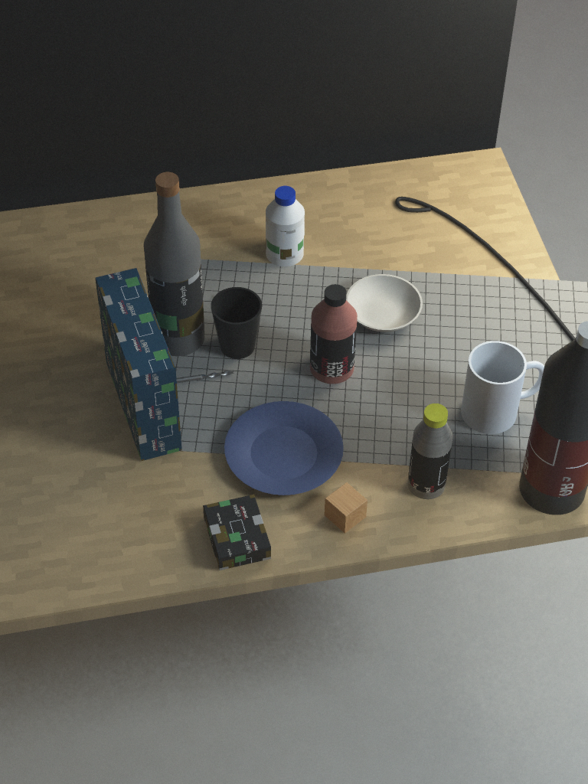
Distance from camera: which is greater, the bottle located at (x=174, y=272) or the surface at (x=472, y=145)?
surface at (x=472, y=145)
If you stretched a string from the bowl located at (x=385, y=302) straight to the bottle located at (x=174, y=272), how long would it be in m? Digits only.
0.36
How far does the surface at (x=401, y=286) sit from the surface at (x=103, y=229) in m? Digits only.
0.47
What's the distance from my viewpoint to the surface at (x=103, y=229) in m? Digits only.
2.27
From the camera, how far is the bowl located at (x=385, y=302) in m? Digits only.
2.17
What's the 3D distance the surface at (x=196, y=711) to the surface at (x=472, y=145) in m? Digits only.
1.05
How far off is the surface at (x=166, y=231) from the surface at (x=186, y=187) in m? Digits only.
0.41
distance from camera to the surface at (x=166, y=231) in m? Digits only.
1.94
